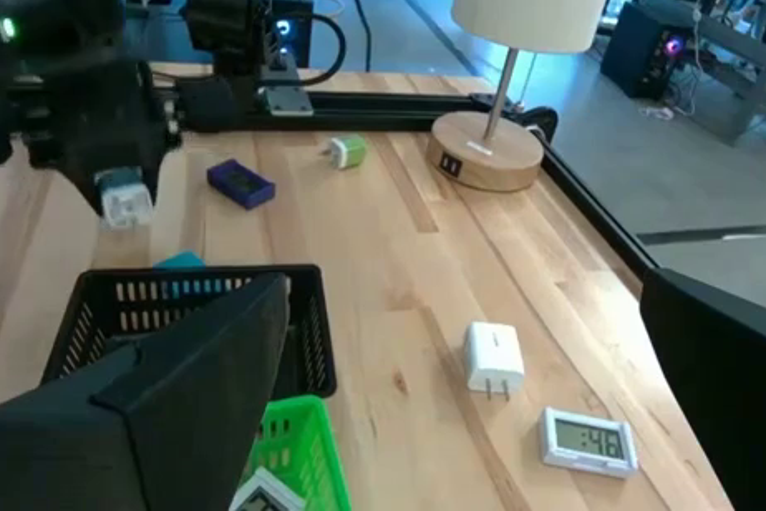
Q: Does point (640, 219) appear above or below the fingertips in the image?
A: above
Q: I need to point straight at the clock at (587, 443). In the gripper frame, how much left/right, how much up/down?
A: right by 96 mm, down by 220 mm
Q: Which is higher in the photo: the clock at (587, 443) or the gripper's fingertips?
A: the gripper's fingertips
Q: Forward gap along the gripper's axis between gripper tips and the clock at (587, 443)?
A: 189 mm
